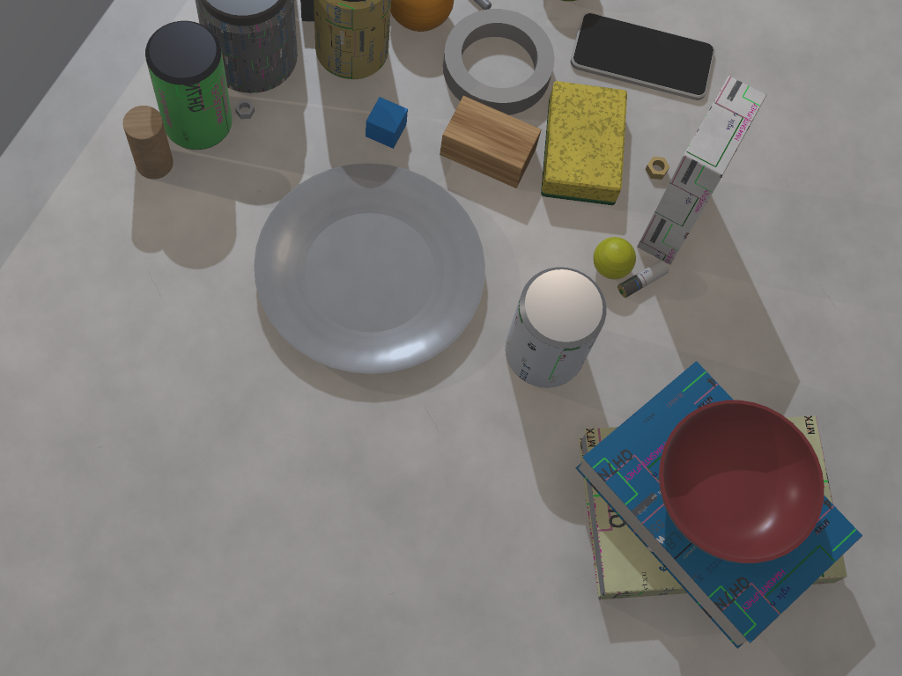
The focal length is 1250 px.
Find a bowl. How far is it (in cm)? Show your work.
Position in the image: (741, 481)
Opposite edges: (659, 481), (823, 481)
Size in pixels = 823 − 659 = 164 px
True size ≈ 13.2 cm
Distance = focal length × true size / size in pixels = 1250 × 13.2 / 164 = 100.6 cm
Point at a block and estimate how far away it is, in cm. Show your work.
Position in the image: (490, 142)
Opposite edges: (448, 123), (530, 159)
Size in pixels = √((530 − 448)² + (159 − 123)²) = 90 px
True size ≈ 8.5 cm
Distance = focal length × true size / size in pixels = 1250 × 8.5 / 90 = 118.1 cm
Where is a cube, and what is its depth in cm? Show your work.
Position in the image: (386, 122)
Opposite edges: (378, 141), (394, 103)
Size in pixels = √((394 − 378)² + (141 − 103)²) = 41 px
True size ≈ 3.9 cm
Distance = focal length × true size / size in pixels = 1250 × 3.9 / 41 = 118.9 cm
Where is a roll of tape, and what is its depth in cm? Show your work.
Position in the image: (506, 29)
Opposite edges: (446, 44), (551, 74)
Size in pixels = √((551 − 446)² + (74 − 44)²) = 109 px
True size ≈ 10.8 cm
Distance = focal length × true size / size in pixels = 1250 × 10.8 / 109 = 123.9 cm
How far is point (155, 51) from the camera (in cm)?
109.2
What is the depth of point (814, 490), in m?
1.019
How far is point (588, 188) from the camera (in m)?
1.184
